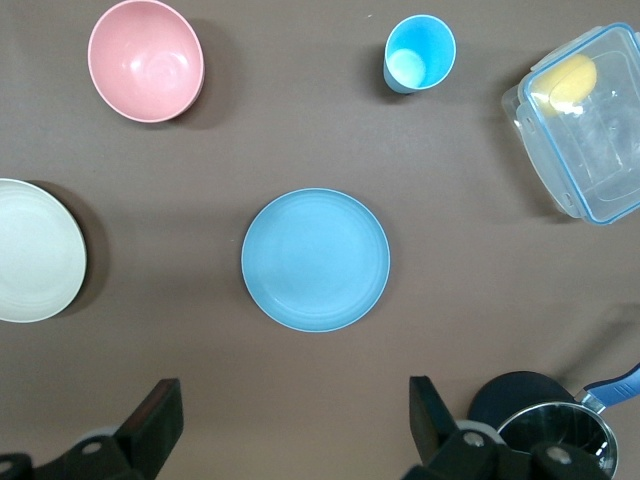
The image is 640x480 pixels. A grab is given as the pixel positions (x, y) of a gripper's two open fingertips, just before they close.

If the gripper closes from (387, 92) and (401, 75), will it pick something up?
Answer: Yes

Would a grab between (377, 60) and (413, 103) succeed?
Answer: Yes

